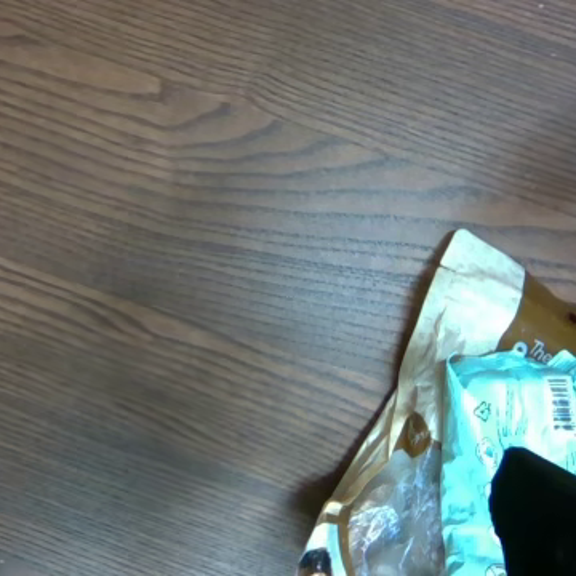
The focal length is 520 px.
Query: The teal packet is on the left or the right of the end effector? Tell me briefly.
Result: For the teal packet, it's right.
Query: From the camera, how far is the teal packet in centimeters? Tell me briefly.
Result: Approximately 23.8 cm.
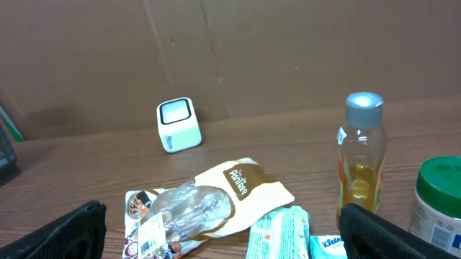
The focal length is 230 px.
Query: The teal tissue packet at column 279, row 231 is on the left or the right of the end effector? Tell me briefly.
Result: For the teal tissue packet at column 279, row 231, it's right.
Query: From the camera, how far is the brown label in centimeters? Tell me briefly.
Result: Approximately 34.9 cm.
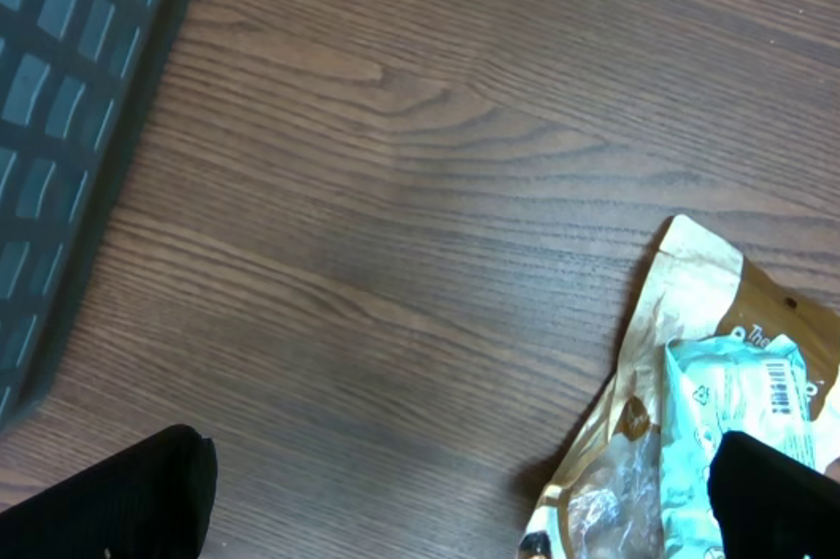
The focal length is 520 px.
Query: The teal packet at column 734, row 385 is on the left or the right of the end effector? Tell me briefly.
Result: For the teal packet at column 734, row 385, it's right.
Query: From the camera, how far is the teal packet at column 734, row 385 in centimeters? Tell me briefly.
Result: Approximately 23.8 cm.
